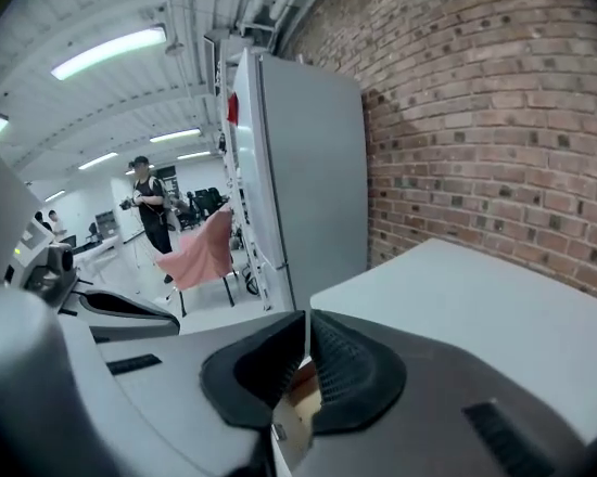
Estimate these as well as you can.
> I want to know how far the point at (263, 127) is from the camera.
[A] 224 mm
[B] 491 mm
[B]
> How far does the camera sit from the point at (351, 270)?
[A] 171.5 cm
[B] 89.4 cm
[B]
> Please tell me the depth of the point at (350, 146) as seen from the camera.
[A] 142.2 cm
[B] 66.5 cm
[B]
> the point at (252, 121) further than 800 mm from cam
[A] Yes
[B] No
[B]
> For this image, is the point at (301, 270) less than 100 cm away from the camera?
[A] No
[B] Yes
[B]
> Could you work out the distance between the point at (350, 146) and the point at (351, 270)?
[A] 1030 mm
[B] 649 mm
[B]
